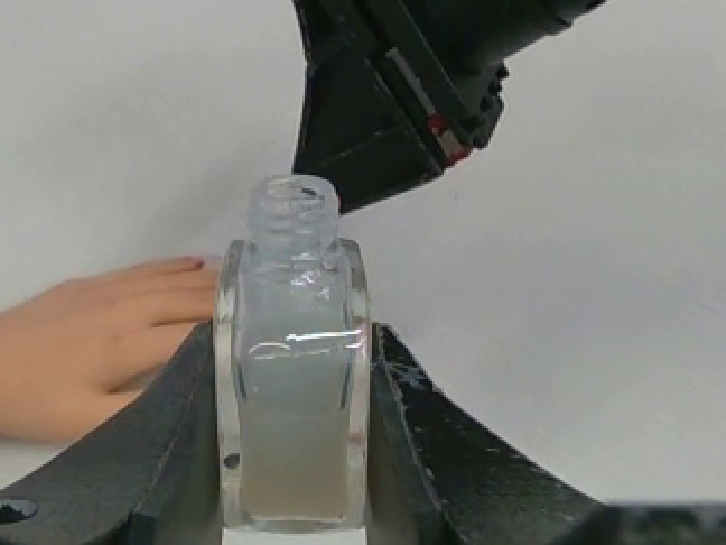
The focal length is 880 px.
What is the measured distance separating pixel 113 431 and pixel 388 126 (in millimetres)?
252

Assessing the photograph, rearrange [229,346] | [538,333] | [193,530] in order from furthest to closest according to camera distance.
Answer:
1. [538,333]
2. [229,346]
3. [193,530]

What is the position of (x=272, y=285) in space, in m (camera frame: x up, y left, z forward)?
(-0.002, 0.014, 0.130)

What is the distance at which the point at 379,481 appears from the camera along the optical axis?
11.1cm

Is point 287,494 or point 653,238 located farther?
point 653,238

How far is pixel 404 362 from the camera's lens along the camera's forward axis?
5.09 inches

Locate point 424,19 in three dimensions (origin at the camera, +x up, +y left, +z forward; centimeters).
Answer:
(8.9, -2.1, 30.7)

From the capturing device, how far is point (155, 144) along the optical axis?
53.2cm

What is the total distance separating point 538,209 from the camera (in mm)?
518

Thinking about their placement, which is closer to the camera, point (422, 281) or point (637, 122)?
point (422, 281)

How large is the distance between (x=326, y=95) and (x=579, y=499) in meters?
0.269

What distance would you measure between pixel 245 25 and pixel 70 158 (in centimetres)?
15.7

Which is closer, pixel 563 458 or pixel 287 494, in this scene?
pixel 287 494

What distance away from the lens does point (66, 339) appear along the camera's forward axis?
410 millimetres

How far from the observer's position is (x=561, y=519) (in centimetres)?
7.5

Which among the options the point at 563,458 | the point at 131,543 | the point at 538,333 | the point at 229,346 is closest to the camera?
the point at 131,543

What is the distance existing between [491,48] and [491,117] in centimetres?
3.6

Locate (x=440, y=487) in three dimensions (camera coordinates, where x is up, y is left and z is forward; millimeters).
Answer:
(-20, -7, 85)

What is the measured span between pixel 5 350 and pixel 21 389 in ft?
0.066

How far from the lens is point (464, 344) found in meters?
0.466

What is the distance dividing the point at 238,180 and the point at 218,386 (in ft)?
1.339

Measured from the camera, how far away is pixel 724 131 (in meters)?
0.561

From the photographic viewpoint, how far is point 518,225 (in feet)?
1.676
